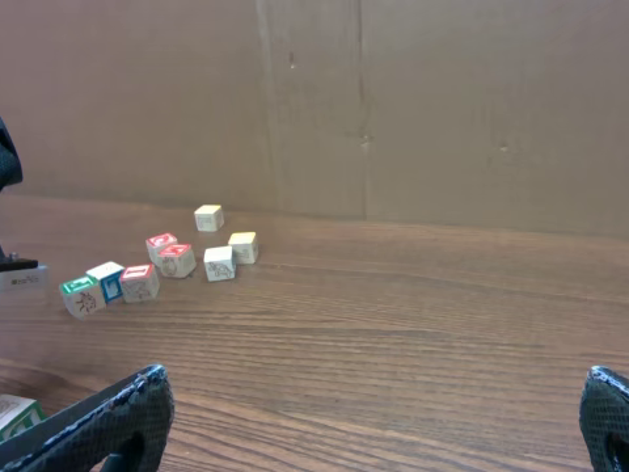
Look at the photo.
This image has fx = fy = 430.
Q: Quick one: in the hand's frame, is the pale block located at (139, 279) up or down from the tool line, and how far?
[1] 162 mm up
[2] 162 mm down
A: [2] 162 mm down
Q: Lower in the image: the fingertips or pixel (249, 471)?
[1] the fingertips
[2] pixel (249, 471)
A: [2] pixel (249, 471)
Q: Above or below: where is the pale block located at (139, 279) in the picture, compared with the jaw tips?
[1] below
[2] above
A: [2] above
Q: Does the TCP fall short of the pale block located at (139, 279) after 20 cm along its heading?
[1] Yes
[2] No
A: [1] Yes
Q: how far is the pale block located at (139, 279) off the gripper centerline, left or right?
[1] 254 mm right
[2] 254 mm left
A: [2] 254 mm left
